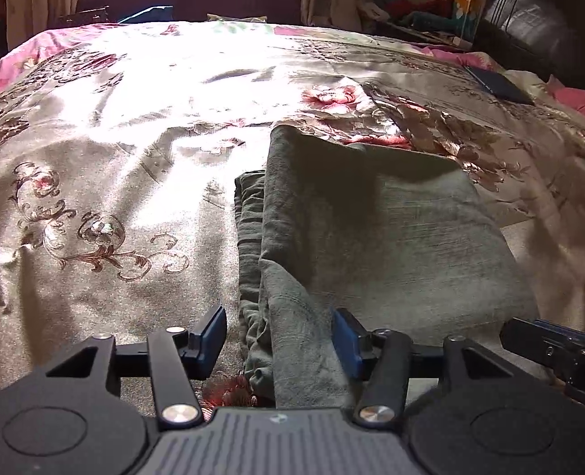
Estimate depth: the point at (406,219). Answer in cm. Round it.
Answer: About 24 cm from the camera.
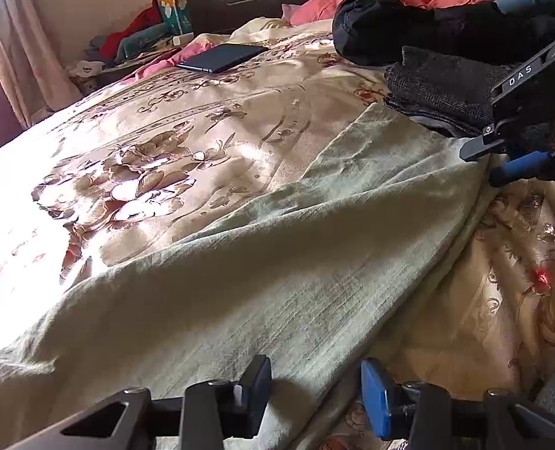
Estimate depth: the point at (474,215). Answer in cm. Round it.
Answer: About 24 cm from the camera.
